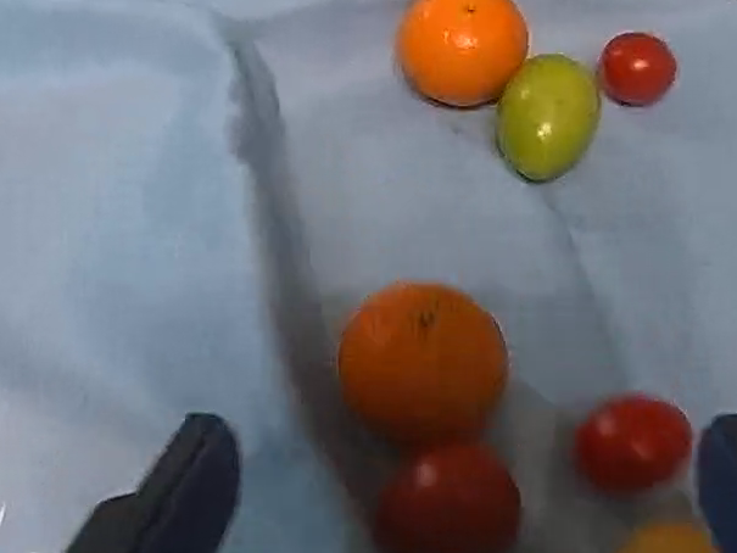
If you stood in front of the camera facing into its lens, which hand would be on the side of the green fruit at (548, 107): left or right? Left
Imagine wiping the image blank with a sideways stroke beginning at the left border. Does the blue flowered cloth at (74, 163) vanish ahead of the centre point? Yes
